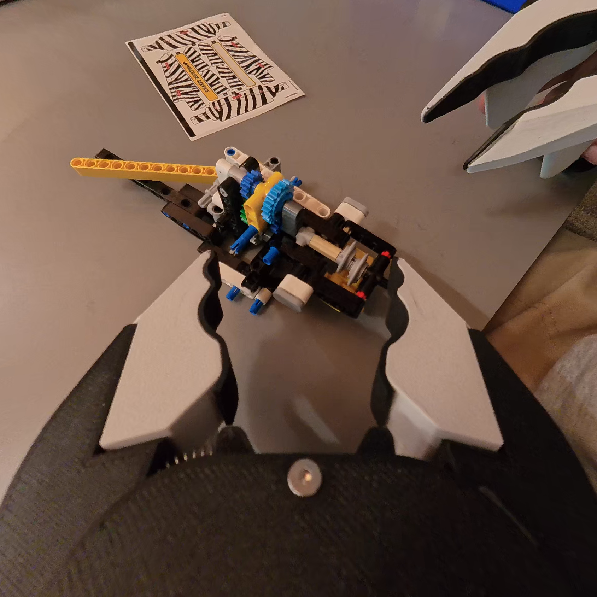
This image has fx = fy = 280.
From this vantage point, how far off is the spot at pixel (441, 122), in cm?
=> 22.6cm
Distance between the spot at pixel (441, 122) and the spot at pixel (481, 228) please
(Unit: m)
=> 0.106m
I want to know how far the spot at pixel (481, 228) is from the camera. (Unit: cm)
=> 19.0cm
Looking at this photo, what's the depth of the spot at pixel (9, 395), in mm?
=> 154mm
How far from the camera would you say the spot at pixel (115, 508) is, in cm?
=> 5.2cm
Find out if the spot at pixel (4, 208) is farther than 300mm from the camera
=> no
